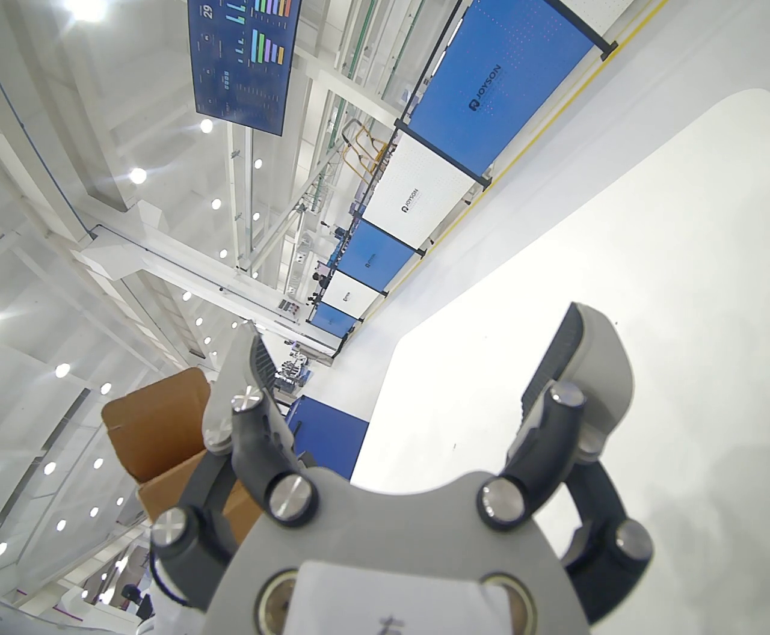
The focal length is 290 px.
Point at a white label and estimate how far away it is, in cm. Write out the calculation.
Position in the image: (340, 601)
Edge pixels: (292, 598), (506, 598)
Span in pixels = 506 − 292 = 214 px
Physical span ≈ 3.4 cm
Distance = focal length × physical span / span in pixels = 290 × 3.4 / 214 = 4.6 cm
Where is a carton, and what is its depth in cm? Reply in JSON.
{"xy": [153, 426], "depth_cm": 21.7}
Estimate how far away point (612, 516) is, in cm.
6.8
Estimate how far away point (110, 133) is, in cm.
300.8
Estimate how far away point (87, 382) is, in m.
4.469
